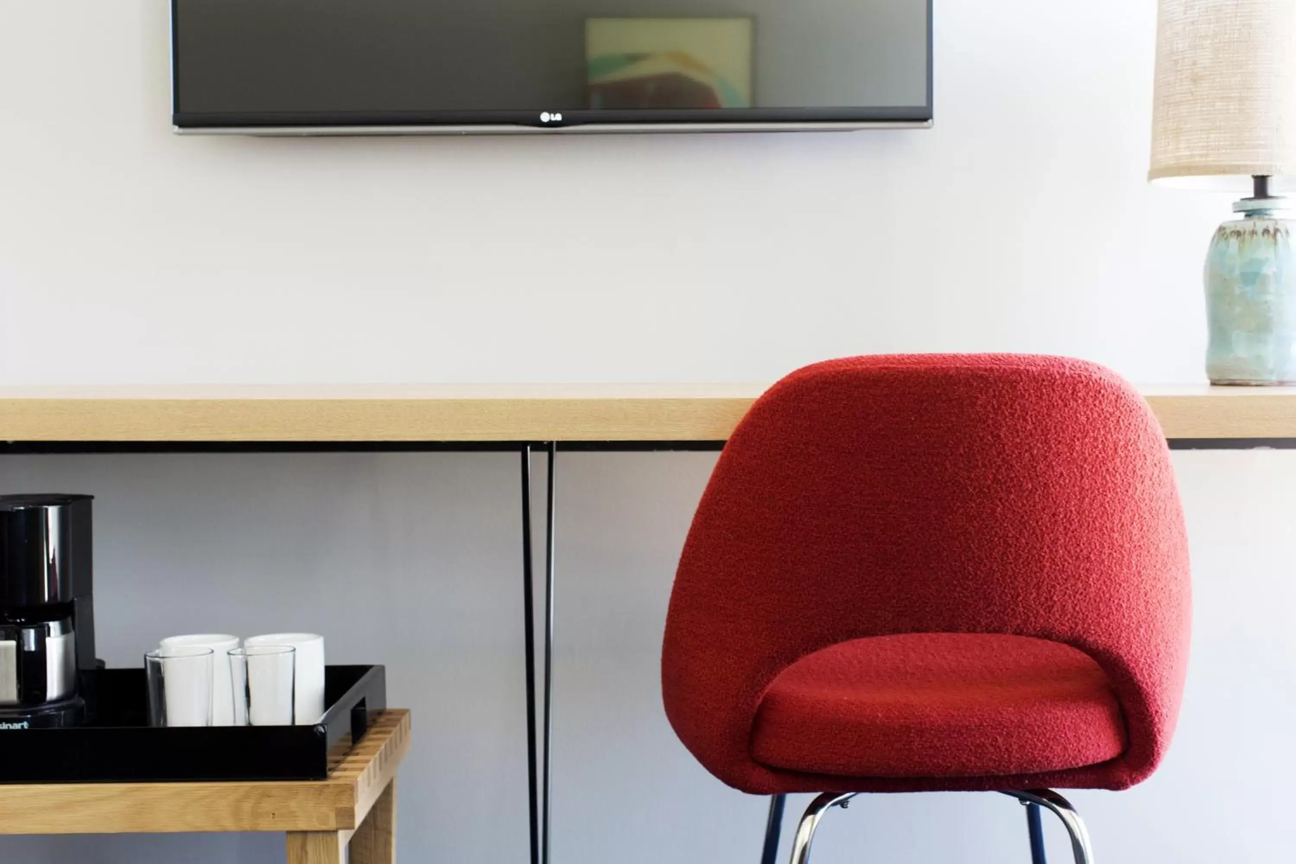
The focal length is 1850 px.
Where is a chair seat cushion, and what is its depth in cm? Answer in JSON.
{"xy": [938, 709], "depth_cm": 185.6}
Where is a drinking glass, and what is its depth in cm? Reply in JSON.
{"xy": [179, 685], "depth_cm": 211.3}
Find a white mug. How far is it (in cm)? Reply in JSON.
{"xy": [302, 671], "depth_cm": 214.8}
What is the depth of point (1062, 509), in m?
1.761
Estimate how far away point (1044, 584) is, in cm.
176.7
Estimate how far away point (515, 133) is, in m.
2.764
